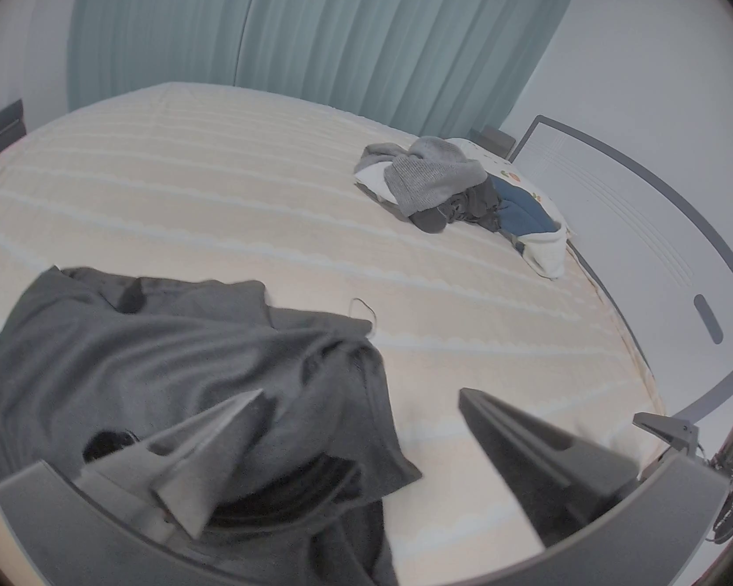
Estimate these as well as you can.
### Determine whether the point at 551,304 or the point at 461,452 is closer to the camera.
point at 461,452

### How far away does the point at 461,128 sit from the point where this was shot? [cm]
128.8

### Work out how far the point at 446,153 is from the camera's viewpoint. [cm]
33.4

### How far off is the point at 461,452 from the point at 230,363? [cm]
17.6

### Can you estimate how far the point at 180,150 is from the point at 551,304? [cm]
70.8

### Give me the depth of the point at 230,363. [cm]
12.0

### Say the depth of the point at 365,161. [cm]
38.6

